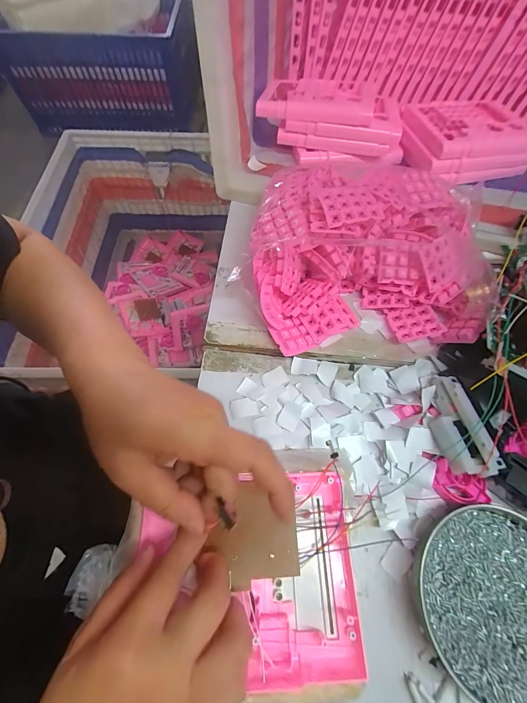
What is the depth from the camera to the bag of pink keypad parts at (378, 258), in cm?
35.3
